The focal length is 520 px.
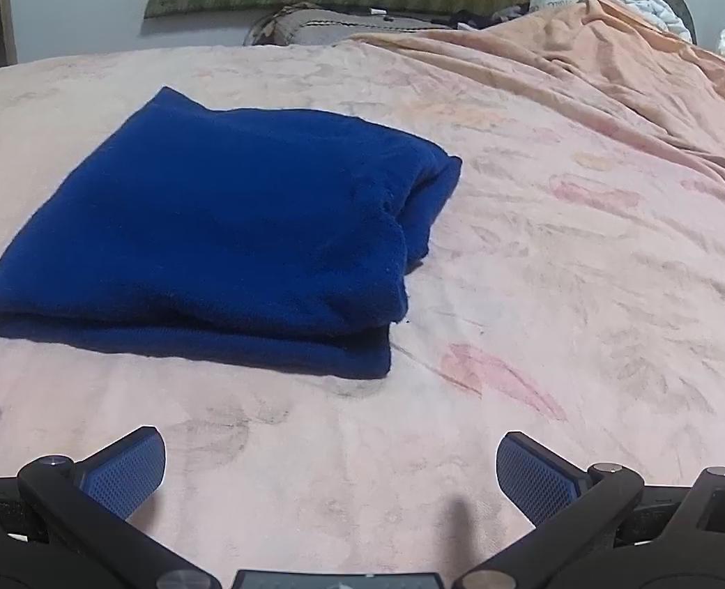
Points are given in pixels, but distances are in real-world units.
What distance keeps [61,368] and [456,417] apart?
170 mm

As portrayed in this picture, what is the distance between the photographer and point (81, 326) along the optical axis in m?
0.21

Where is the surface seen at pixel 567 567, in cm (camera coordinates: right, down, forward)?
(2.7, 3.5, 5.7)

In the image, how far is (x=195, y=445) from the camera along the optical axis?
17.7cm

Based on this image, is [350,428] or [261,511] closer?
[261,511]

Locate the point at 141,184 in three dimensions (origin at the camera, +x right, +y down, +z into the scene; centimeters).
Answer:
(-11.9, -6.0, 25.8)

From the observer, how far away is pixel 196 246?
234mm

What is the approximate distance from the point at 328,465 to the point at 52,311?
5.49 inches

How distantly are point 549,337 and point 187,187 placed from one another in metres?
0.20

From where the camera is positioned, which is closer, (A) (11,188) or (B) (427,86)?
(A) (11,188)

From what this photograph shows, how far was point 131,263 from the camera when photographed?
216 mm

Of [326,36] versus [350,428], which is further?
[326,36]

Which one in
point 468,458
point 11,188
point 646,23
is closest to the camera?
point 468,458

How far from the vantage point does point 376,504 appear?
16.6 cm

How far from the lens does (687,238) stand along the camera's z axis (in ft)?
1.09

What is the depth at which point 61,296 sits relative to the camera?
0.20 metres

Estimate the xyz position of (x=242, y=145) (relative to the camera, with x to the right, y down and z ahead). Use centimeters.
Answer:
(-7.4, -9.3, 30.7)

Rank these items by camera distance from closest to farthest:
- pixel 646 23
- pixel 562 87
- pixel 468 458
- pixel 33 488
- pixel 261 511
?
pixel 33 488, pixel 261 511, pixel 468 458, pixel 562 87, pixel 646 23

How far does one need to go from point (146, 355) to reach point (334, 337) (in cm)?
8.3

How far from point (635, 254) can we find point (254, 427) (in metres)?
0.26

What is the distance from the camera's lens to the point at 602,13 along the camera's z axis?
69.4 centimetres

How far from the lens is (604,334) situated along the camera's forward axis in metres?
0.24

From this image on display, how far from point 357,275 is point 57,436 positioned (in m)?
0.14
